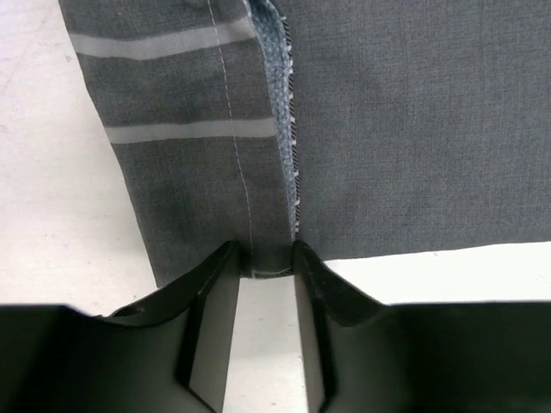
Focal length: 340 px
The scene depth at the cloth near (362, 130) is 13 cm.
Going straight from point (190, 397) to the cloth near (362, 130) covers 11 cm.
Between point (133, 385) and point (209, 217), the more distant from the lens is point (209, 217).
Out of point (82, 325) and point (190, 397), the one further from the camera is point (190, 397).
